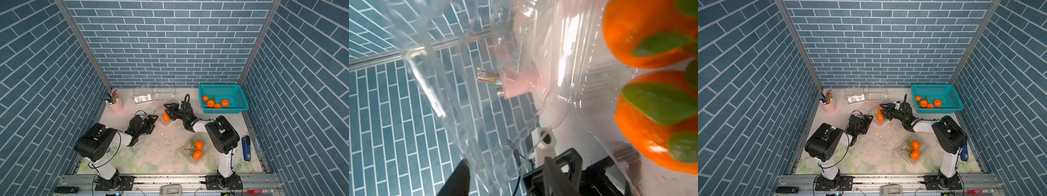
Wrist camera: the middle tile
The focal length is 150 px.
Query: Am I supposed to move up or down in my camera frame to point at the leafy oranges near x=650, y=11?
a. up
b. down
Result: a. up
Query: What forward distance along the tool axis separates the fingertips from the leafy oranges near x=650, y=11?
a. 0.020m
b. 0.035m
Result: a. 0.020m
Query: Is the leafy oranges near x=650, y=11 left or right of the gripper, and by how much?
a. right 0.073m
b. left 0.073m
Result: a. right 0.073m
